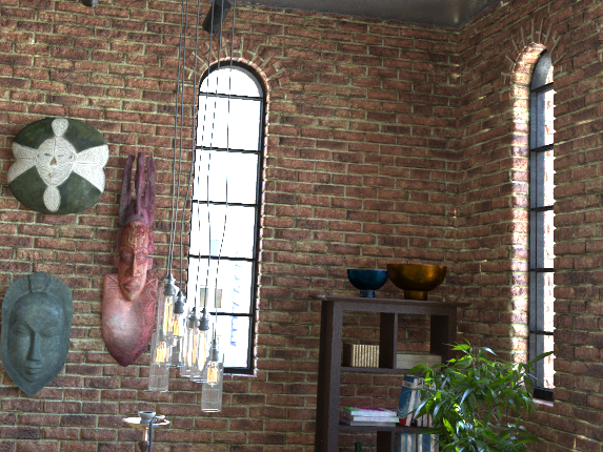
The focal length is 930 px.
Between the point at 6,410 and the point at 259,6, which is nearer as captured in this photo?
the point at 6,410

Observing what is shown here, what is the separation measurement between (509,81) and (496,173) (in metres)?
0.50

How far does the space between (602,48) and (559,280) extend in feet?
3.50

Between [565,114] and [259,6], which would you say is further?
[259,6]

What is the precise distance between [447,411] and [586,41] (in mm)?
1766

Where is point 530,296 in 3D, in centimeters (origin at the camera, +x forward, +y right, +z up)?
(485, 116, -35)

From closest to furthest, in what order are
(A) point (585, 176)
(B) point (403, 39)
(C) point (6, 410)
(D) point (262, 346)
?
(A) point (585, 176)
(C) point (6, 410)
(D) point (262, 346)
(B) point (403, 39)

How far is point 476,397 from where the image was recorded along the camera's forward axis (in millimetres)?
4100

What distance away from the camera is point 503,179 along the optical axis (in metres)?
4.95

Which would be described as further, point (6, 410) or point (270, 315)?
point (270, 315)

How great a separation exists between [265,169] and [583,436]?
2.16 metres

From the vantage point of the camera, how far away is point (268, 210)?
5.23m

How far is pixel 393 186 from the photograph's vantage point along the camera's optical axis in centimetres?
543

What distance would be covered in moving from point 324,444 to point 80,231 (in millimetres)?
1725

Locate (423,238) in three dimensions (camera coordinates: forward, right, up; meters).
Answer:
(5.47, 0.71, -0.07)

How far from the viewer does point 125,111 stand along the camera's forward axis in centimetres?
504

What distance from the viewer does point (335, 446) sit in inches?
193

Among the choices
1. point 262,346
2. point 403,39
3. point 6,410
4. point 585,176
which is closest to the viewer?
point 585,176

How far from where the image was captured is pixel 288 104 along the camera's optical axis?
17.4ft

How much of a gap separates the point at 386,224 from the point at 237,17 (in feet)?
4.84

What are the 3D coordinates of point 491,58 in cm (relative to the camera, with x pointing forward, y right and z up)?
(517, 105, 93)

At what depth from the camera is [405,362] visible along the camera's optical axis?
5.08m

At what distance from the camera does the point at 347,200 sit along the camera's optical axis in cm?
535
